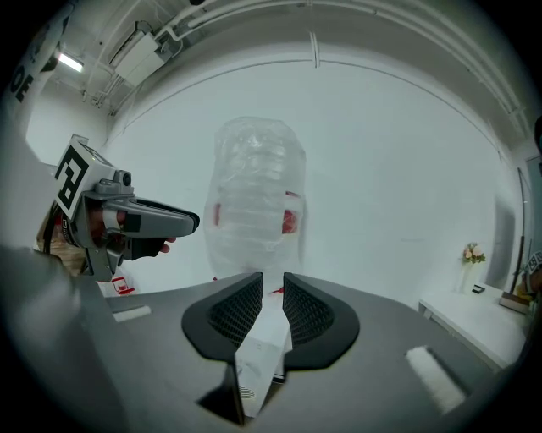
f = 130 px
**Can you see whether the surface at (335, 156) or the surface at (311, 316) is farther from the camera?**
the surface at (335, 156)

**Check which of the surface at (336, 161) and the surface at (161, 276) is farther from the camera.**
the surface at (161, 276)

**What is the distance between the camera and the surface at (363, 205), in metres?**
0.448 m

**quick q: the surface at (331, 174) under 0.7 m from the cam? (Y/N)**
Y

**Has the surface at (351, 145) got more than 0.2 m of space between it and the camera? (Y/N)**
Y

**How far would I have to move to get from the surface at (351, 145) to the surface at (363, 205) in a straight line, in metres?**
0.261 m

